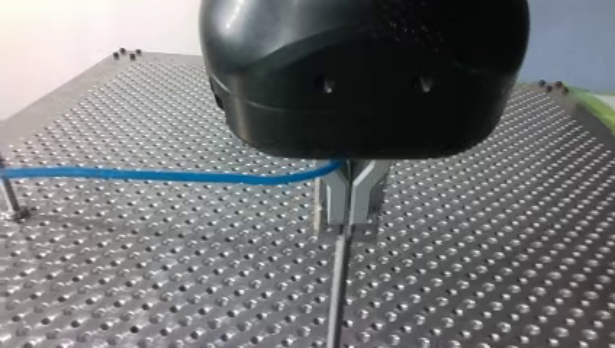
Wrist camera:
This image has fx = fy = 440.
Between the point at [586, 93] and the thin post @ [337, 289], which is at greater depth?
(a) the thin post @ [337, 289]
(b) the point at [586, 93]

(b) the point at [586, 93]

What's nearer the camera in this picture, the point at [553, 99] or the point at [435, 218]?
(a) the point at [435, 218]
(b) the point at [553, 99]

(a) the point at [435, 218]

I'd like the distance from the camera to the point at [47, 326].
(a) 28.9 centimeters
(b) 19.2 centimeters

(a) 28.9 centimeters

